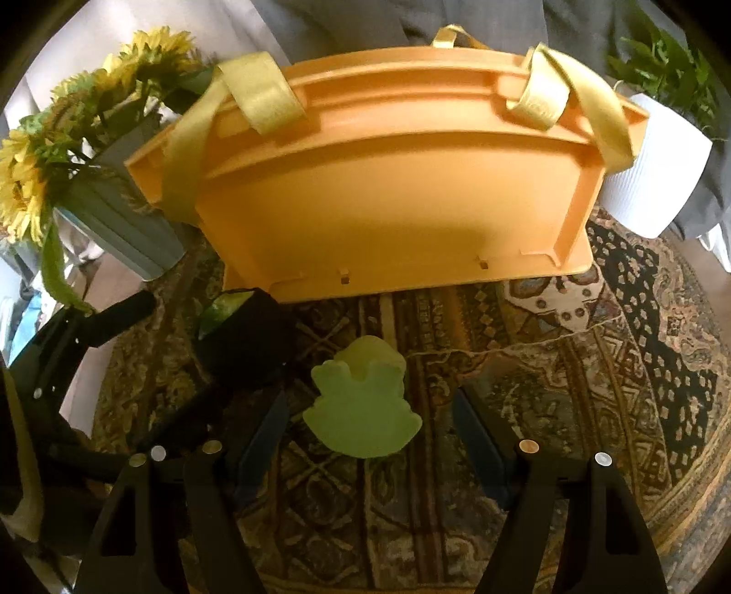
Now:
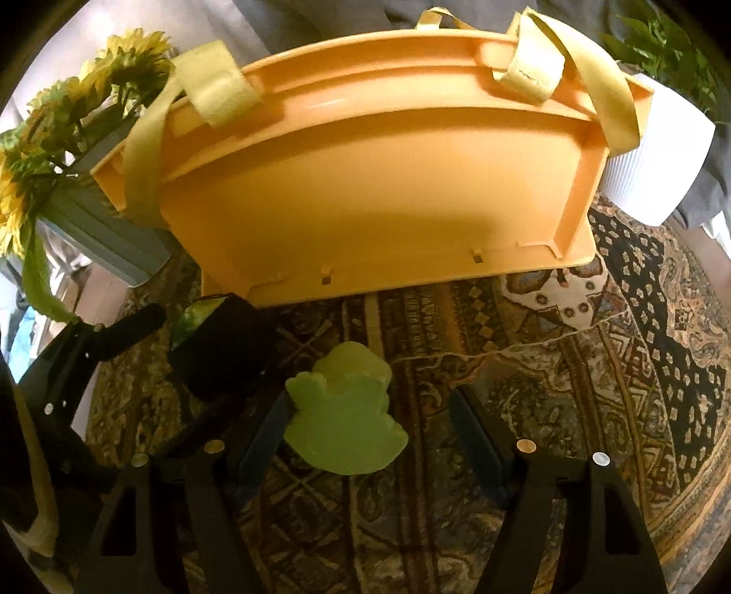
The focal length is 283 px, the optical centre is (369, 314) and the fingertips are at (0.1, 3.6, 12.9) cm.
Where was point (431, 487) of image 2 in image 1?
[440, 470]
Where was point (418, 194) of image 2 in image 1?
[434, 205]
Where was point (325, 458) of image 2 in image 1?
[342, 443]
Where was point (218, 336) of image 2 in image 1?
[246, 326]
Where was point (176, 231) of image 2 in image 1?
[207, 227]
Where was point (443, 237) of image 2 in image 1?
[453, 244]
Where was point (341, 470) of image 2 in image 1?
[357, 454]
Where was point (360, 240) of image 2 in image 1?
[378, 244]
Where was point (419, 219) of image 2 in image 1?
[432, 227]
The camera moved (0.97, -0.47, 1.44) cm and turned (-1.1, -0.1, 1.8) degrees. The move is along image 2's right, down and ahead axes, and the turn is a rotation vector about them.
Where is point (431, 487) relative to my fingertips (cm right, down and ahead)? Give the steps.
Same point in image 1: (440, 470)
Lens distortion: too large to triangulate
Depth by eye ≈ 11.5 cm
Right of the camera ≈ 3.0 cm
Down from the camera ≈ 8.3 cm
Offset = (right, down, depth) − fingertips = (3.0, 8.3, 11.5) − (0.1, 3.6, 12.9) = (2.9, 4.7, -1.4) cm
Between the fingers? no
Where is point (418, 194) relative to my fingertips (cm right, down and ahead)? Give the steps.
Same point in image 1: (434, 205)
Lens distortion: too large to triangulate
Depth by eye ≈ 13.0 cm
Right of the camera ≈ 2.4 cm
Down from the camera ≈ -5.9 cm
Offset = (right, down, depth) − fingertips = (2.4, -5.9, 13.0) − (0.1, 3.6, 12.9) = (2.3, -9.5, 0.1) cm
Between the fingers? no
